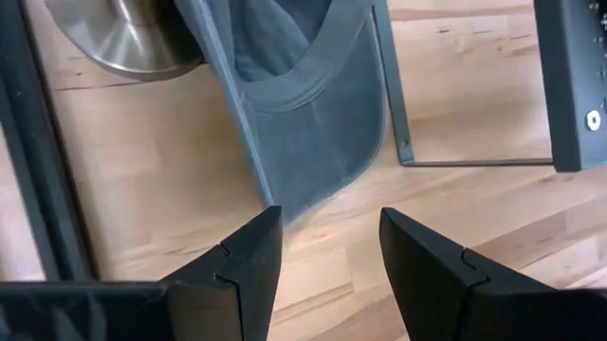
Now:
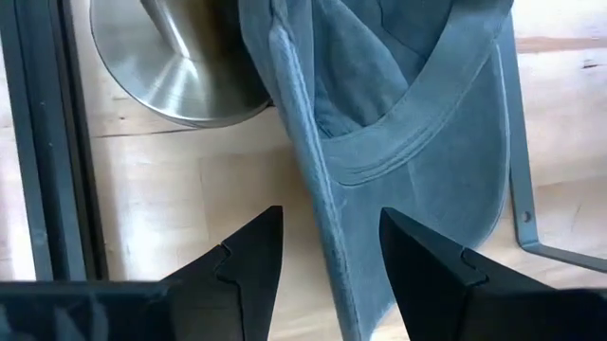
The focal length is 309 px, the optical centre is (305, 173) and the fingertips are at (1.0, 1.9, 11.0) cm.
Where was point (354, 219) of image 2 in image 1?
[269, 142]
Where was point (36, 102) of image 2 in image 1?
[3, 58]
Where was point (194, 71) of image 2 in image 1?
[136, 33]
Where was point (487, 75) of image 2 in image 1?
[365, 36]
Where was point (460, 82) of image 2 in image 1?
[346, 41]
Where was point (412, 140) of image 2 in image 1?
[314, 85]
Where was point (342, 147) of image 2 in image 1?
[259, 88]
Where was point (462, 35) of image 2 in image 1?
[344, 5]
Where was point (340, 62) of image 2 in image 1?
[254, 26]
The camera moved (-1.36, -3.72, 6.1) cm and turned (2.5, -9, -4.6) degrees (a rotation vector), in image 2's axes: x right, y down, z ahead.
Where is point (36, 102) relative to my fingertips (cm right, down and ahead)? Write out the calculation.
In image 1: (3, 58)
Lens distortion: small
Corrected for the turn = (3, 58) rotated by (-2.5, 9, 4.6) degrees = (97, 67)
Shift in x = 97 - 36 = 61 px
Pixels from centre = 97 - 305 = -208 px
Depth = (focal length * move right - pixels from centre * move ahead) / shift = (309 * (-1.36) - (-208) * 6.1) / 61 = (-420.24 - (-1268.8)) / 61 = 848.56 / 61 = 13.9 cm
Right of the camera ≈ -12.3 cm
Down from the camera ≈ -3.2 cm
From the fingertips = (right, down, depth) - fingertips = (-12.3, -3.2, 13.9) - (1.0, 1.9, 11.0) = (-13.3, -5.1, 2.9) cm
Is that point where the fingertips would close? no
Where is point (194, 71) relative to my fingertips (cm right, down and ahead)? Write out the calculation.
In image 1: (136, 33)
Lens distortion: small
Corrected for the turn = (136, 33) rotated by (-2.5, 9, 4.6) degrees = (207, 47)
Shift in y = 47 - 71 = -24 px
Pixels from centre = 47 - 173 = -126 px
Depth = (focal length * move down - pixels from centre * move ahead) / shift = (309 * (-3.72) - (-126) * 6.1) / (-24) = (-1149.48 - (-768.6)) / (-24) = -380.88 / (-24) = 15.9 cm
Right of the camera = (x - centre x) * depth / focal length = (194 - 305) * 15.9 / 309 = -5.7 cm
Down from the camera = (y - centre y) * depth / focal length = (71 - 173) * 15.9 / 309 = -5.2 cm
From the fingertips = (right, down, depth) - fingertips = (-5.7, -5.2, 15.9) - (1.0, 1.9, 11.0) = (-6.7, -7.1, 4.9) cm
Is that point where the fingertips would close? no
